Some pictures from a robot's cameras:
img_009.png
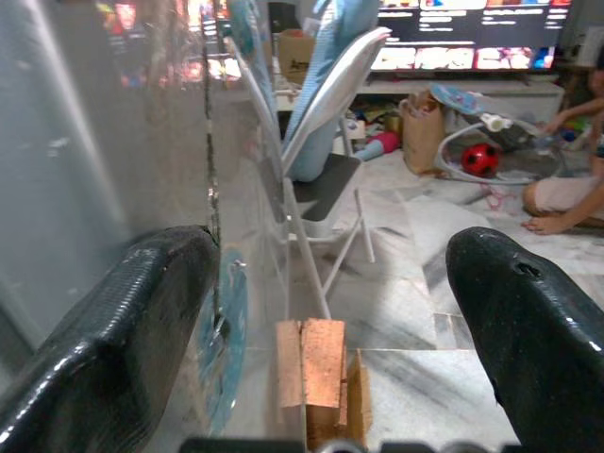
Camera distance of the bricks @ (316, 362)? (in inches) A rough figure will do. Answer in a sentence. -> From the look of it, the bricks @ (316, 362) are 32 in from the camera.
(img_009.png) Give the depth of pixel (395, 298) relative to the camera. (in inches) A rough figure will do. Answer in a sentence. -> Measured from the camera, pixel (395, 298) is 46 in away.
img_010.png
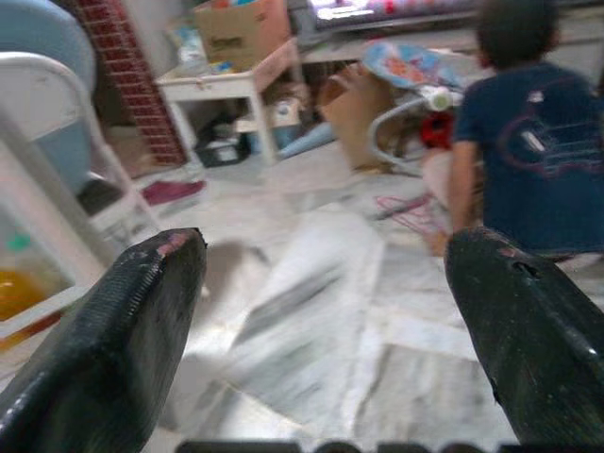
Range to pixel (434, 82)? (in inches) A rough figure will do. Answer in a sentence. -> Along the camera's viewing axis, pixel (434, 82) is 55 in out.
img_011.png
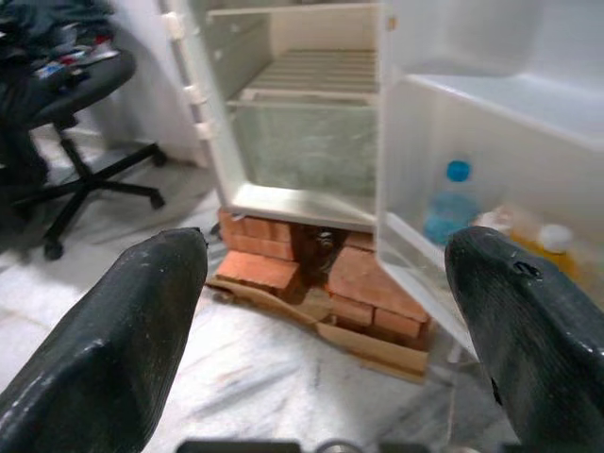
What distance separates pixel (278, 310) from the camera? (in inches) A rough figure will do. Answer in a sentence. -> The camera sees pixel (278, 310) at a depth of 37 in.
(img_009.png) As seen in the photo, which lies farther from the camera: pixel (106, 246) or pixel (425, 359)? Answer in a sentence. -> Given pixel (106, 246) and pixel (425, 359), the farther one from the lens is pixel (425, 359).
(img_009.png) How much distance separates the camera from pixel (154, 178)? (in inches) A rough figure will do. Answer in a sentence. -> Along the camera's viewing axis, pixel (154, 178) is 4 in out.
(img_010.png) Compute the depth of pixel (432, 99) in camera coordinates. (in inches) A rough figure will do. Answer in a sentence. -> The range from the camera to pixel (432, 99) is 46 in.
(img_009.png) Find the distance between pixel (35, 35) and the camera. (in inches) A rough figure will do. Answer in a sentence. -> The scene depth at pixel (35, 35) is 3 in.
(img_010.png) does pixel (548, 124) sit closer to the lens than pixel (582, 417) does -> No
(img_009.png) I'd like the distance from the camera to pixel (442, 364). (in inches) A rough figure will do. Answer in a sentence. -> From the look of it, pixel (442, 364) is 39 in from the camera.
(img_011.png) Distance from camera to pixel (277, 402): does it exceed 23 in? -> Yes
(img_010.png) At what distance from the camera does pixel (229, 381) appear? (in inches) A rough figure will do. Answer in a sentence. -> The camera sees pixel (229, 381) at a depth of 37 in.
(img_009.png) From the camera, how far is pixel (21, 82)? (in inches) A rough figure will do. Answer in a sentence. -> The depth of pixel (21, 82) is 3 in.
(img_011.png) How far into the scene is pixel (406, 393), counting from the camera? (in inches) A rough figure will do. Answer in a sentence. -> The scene depth at pixel (406, 393) is 31 in.
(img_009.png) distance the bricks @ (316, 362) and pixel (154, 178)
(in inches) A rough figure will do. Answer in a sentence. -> The straight-line distance between the bricks @ (316, 362) and pixel (154, 178) is 31 in.
